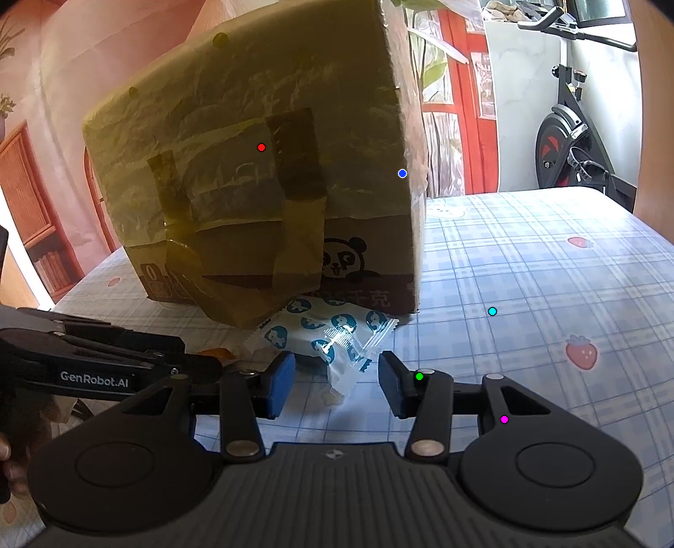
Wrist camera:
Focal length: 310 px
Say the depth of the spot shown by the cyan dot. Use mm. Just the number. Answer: 206
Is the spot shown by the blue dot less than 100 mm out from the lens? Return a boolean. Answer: false
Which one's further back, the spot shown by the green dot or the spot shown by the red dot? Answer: spot shown by the red dot
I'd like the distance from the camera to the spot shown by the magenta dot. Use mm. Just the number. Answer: 62
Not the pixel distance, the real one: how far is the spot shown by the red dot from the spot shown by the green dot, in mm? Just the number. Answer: 155
